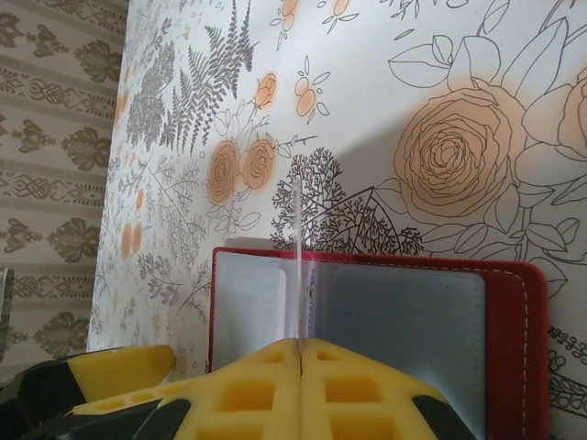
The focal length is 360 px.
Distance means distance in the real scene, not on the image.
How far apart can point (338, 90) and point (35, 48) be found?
569 mm

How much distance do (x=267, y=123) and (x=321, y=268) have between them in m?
0.086

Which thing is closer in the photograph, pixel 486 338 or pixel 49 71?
pixel 486 338

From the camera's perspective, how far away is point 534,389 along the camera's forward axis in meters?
0.081

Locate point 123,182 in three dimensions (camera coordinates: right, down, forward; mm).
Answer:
(-204, -44, 421)

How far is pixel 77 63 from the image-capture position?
1.781 feet

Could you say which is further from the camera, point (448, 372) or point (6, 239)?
point (6, 239)

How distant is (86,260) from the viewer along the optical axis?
55.2 centimetres

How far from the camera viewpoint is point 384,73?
5.06 inches

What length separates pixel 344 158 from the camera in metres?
0.140

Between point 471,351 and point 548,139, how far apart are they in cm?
5.6

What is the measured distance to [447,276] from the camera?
0.098 m

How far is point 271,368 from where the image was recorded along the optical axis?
0.074 meters

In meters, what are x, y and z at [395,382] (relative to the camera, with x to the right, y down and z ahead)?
(0.019, 0.031, 0.068)

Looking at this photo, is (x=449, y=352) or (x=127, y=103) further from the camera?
(x=127, y=103)

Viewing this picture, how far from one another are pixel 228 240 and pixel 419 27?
0.140 m

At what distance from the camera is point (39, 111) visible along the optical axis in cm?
51.4

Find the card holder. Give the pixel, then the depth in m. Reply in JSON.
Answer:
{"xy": [404, 317], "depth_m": 0.108}
